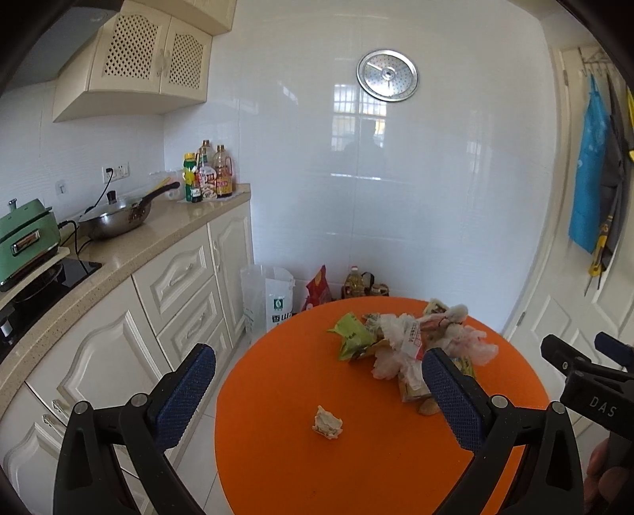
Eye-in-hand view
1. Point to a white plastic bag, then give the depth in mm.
(270, 301), 1196 mm
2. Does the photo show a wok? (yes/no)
Yes.
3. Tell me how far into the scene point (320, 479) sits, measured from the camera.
Around 235 mm.
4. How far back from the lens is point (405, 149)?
About 1060 mm.
